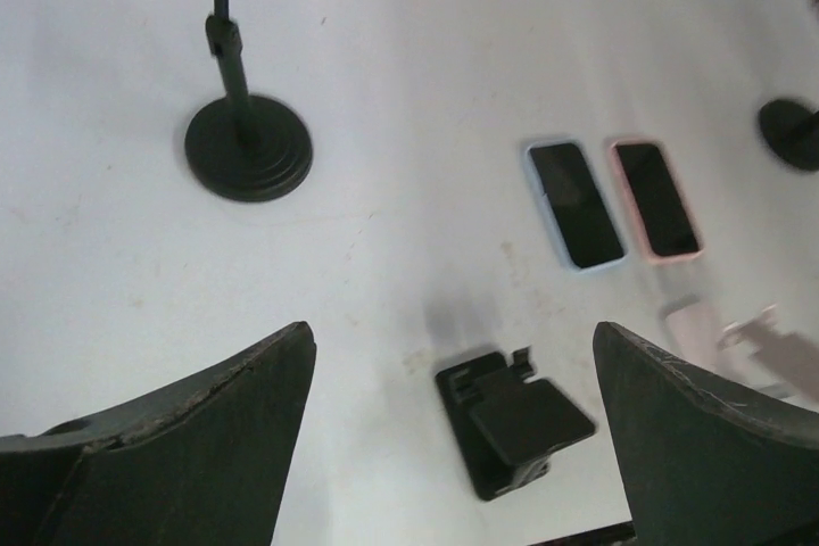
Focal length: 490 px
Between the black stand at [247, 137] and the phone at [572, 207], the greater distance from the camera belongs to the phone.
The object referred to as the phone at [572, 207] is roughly 14.9 cm long.
